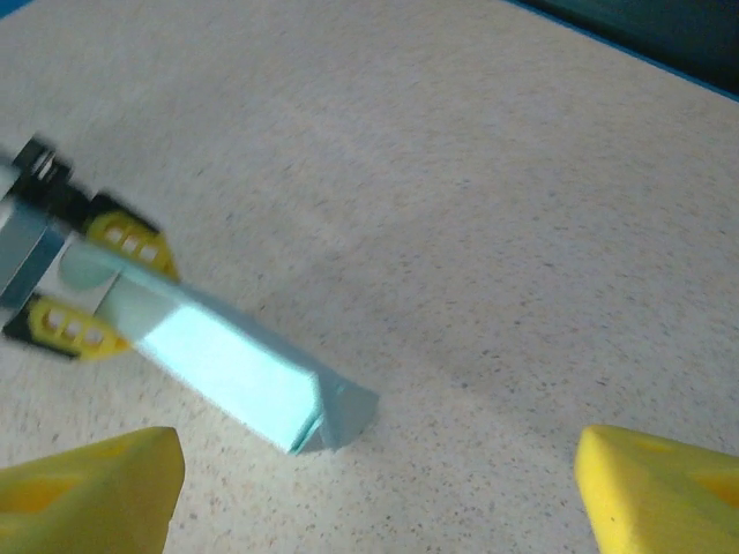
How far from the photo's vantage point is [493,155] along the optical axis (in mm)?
435

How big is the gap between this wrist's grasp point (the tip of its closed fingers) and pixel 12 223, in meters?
0.166

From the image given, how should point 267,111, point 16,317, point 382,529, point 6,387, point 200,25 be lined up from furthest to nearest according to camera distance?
1. point 200,25
2. point 267,111
3. point 6,387
4. point 382,529
5. point 16,317

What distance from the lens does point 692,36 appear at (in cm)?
47.0

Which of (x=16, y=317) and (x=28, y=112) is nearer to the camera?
(x=16, y=317)

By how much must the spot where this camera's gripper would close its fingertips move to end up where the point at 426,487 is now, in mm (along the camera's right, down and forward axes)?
(37, 107, 216)

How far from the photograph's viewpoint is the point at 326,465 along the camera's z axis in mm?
318

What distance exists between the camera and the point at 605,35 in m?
0.520

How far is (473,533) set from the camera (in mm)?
295

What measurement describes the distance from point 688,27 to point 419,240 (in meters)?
0.375

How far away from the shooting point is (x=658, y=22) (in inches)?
18.94

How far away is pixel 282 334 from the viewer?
36.2 centimetres

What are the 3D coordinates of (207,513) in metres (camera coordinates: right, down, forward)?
(-0.112, 0.158, 0.307)

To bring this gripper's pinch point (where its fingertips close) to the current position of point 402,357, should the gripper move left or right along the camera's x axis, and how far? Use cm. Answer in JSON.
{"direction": "right", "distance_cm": 2.3}

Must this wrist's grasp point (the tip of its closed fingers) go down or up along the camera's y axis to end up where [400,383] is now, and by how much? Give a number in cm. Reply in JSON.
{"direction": "down", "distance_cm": 4.2}

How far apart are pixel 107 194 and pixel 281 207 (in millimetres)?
186

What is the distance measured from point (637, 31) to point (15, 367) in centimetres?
69.4

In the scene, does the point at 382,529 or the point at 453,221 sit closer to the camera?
the point at 382,529

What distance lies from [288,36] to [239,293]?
332mm

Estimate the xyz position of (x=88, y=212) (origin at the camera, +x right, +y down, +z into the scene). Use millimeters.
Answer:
(-150, -36, 237)

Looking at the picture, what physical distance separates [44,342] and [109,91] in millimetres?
381

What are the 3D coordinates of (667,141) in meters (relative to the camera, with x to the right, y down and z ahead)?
(0.289, -0.137, 0.435)

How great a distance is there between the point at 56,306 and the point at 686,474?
269mm

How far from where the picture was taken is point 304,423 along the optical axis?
220mm

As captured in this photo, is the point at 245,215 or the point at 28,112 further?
the point at 28,112

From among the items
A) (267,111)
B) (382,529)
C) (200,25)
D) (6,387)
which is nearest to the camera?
(382,529)

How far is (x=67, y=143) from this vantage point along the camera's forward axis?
18.31 inches
